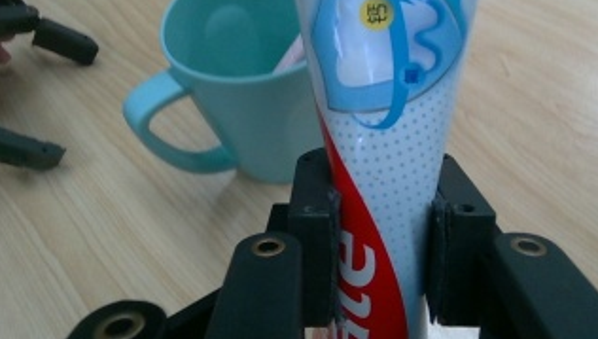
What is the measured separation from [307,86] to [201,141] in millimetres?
123

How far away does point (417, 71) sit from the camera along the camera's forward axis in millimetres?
68

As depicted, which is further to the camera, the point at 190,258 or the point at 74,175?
the point at 74,175

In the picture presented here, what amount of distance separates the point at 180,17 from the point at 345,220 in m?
0.17

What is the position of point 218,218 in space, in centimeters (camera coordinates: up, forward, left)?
(-2.9, 25.1, 4.7)

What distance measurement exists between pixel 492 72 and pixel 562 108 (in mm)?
53

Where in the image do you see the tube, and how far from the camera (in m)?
(379, 118), 0.071 m

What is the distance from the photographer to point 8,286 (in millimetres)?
246

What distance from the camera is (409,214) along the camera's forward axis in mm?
77

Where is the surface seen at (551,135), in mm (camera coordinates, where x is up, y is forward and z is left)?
(22, 251, -163)

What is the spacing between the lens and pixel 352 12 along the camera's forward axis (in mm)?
66

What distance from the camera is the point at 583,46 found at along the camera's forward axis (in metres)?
0.29

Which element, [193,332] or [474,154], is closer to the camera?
[193,332]

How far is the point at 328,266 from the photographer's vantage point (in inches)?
2.98

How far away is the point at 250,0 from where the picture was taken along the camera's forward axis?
8.91 inches

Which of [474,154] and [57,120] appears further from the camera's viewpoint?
[57,120]

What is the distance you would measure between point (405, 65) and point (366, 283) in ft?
0.14

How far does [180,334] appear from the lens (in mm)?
63
